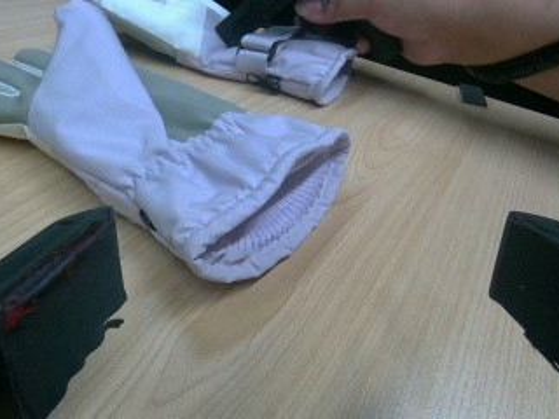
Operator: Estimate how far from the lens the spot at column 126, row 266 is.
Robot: 15.7 centimeters
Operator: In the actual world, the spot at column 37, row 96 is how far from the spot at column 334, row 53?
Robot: 21.5 centimeters
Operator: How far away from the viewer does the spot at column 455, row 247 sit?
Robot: 19.3 centimeters
